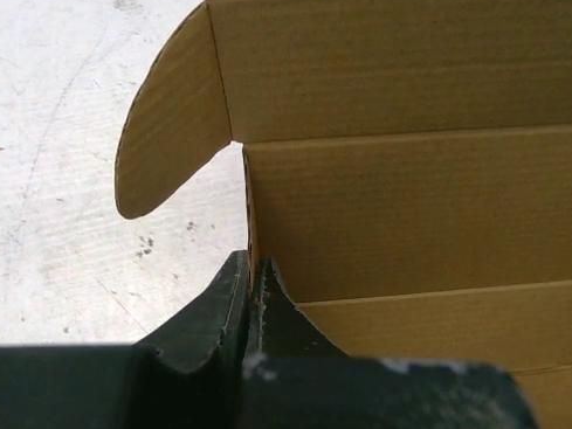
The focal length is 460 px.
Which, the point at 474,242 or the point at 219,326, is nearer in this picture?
the point at 219,326

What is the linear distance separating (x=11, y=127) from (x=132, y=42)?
0.302ft

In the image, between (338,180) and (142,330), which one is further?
(142,330)

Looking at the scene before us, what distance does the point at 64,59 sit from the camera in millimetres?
286

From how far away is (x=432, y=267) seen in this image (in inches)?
7.49

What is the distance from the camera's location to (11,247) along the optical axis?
0.24m

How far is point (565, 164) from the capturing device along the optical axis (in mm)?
160

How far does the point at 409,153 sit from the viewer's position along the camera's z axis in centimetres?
15.0

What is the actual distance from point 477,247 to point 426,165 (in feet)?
0.17

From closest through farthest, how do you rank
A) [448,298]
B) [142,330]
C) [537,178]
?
[537,178] < [448,298] < [142,330]

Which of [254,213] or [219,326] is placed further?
[254,213]

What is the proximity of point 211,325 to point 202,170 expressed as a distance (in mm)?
182

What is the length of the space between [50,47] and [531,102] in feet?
0.92

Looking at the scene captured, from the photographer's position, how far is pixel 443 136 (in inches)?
5.80

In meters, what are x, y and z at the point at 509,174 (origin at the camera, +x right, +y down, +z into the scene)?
(0.077, -0.014, 0.161)

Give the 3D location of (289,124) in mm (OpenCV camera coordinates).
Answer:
(1, -27, 137)

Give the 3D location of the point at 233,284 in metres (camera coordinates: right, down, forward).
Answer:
(-0.013, 0.017, 0.113)

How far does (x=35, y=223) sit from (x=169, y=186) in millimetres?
151

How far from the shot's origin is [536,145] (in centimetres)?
15.3

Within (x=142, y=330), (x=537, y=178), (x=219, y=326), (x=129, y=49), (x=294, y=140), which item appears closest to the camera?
(x=219, y=326)

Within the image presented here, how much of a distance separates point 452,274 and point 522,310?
44 millimetres

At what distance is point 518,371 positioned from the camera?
0.23m

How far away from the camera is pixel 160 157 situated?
0.409 feet
